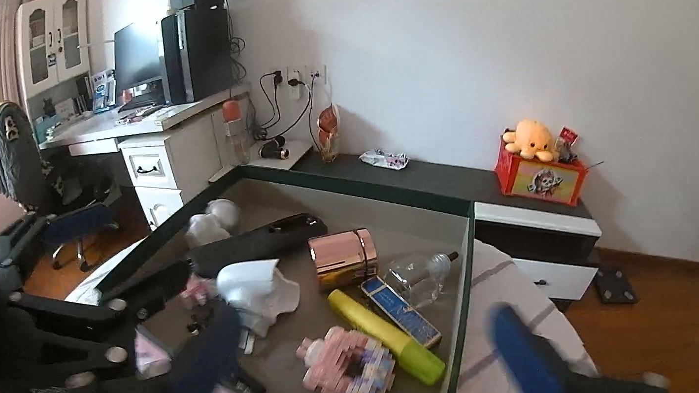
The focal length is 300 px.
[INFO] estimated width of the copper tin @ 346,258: 5.1 cm
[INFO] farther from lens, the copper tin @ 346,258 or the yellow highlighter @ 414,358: the copper tin
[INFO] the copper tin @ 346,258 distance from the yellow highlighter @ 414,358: 9.7 cm
